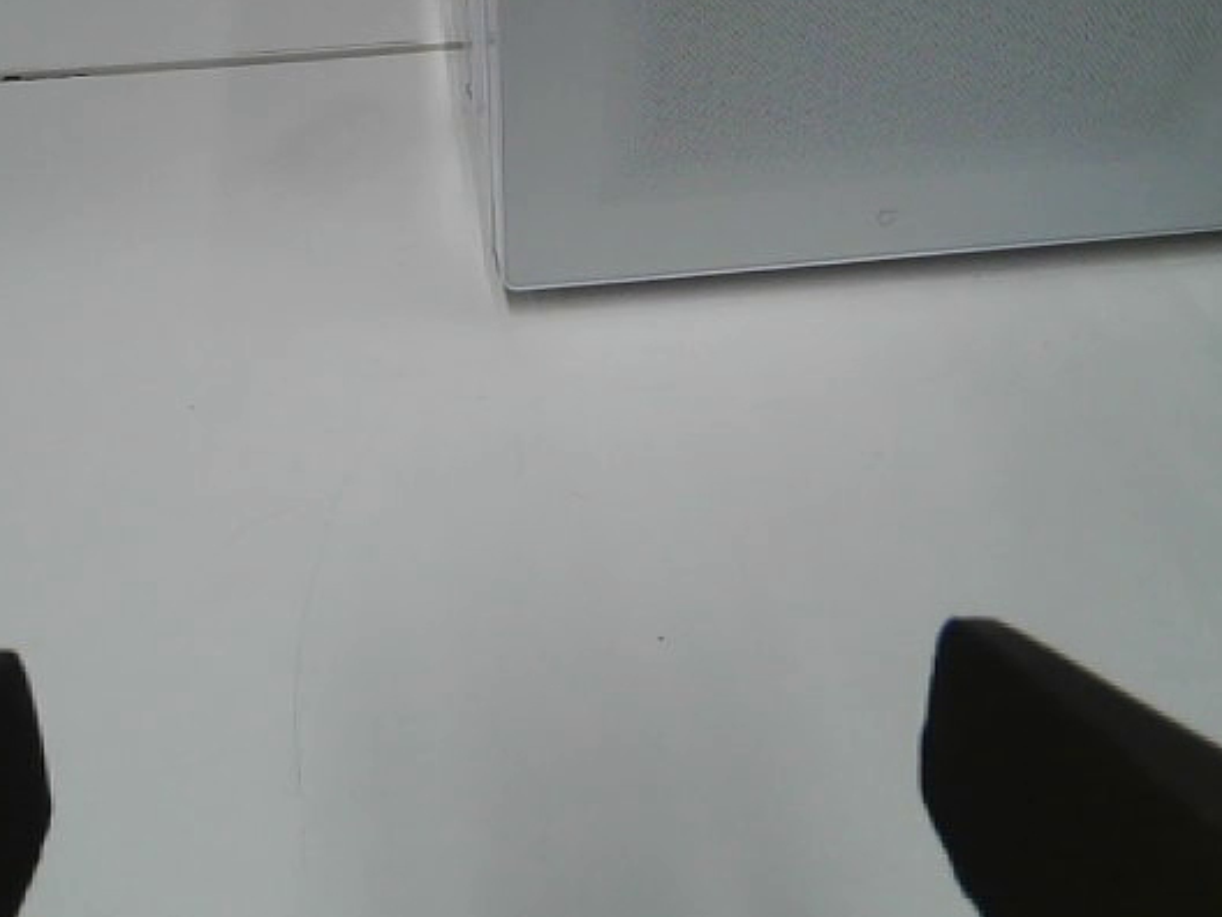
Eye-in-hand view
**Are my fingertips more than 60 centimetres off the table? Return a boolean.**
false

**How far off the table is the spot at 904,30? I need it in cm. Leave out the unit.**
13.2

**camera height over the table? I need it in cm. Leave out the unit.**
37.1

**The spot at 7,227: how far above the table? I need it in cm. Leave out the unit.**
0.0

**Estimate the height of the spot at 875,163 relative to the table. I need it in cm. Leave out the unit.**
7.0

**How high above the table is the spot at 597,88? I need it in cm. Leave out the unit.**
12.2

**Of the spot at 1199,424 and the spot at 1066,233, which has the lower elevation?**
spot at 1199,424

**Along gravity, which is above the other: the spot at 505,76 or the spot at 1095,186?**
spot at 505,76

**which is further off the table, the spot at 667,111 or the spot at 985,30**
spot at 985,30

